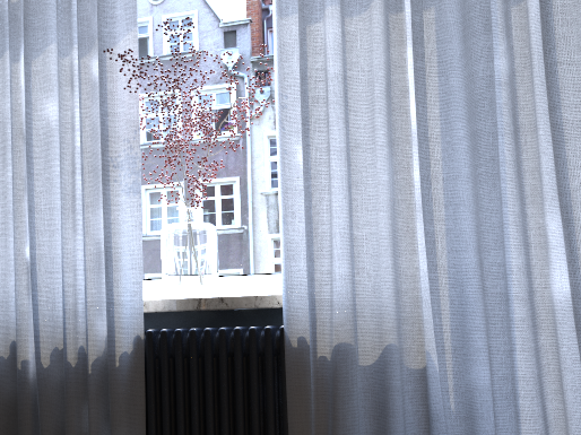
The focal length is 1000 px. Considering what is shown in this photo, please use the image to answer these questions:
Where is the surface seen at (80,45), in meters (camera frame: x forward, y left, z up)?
(3.00, 0.63, 0.51)

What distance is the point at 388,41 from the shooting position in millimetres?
2758

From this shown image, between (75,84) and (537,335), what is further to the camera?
(75,84)

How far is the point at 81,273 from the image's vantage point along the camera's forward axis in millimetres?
2989

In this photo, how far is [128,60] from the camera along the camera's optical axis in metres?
2.84

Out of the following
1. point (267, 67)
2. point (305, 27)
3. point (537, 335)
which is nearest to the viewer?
point (537, 335)

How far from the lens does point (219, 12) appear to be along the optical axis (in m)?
3.37

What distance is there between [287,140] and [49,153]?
762mm

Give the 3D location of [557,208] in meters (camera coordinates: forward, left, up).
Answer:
(2.62, -0.68, 0.02)

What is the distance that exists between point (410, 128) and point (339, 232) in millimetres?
342

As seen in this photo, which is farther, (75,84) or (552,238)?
(75,84)

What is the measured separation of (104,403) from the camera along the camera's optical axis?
9.64 ft

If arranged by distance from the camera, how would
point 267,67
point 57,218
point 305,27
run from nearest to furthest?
point 305,27
point 57,218
point 267,67

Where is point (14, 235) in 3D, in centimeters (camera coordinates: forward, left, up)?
(303, 85, -5)

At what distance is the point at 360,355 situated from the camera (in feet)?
8.84

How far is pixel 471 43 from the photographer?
269cm

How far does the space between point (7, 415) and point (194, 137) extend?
3.58 ft

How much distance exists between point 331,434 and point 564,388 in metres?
0.62

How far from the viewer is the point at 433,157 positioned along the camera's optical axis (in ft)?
8.80

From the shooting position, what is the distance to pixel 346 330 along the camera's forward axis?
2.76m

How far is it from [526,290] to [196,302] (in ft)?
3.23

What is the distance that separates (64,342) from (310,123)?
0.97 meters

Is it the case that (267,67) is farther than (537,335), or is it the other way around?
(267,67)
